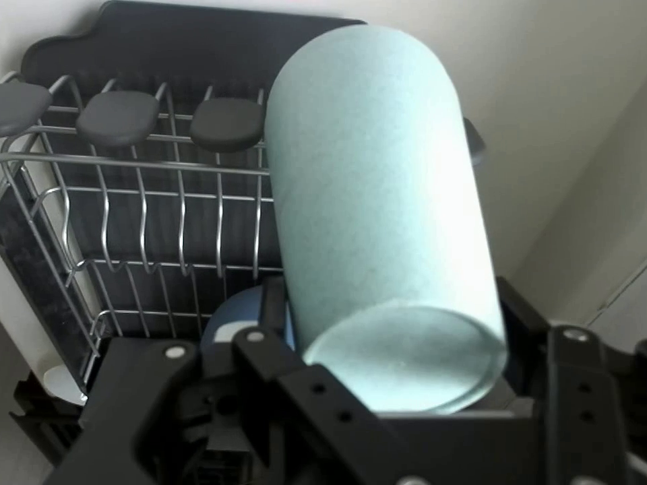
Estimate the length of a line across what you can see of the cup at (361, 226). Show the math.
Real span ~ 6.3 cm
Endpoints: (279, 241), (479, 205)
Span in the image = sqrt((479 - 279)**2 + (241 - 205)**2) = 203 px
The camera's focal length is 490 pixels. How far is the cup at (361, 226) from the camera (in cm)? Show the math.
Depth = focal length * real span / span in the image = 490 * 6.3 / 203 = 15.2 cm
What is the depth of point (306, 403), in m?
0.090
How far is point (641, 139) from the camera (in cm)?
36.7
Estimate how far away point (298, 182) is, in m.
0.156
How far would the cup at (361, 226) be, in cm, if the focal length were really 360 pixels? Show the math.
Depth = focal length * real span / span in the image = 360 * 6.3 / 203 = 11.2 cm
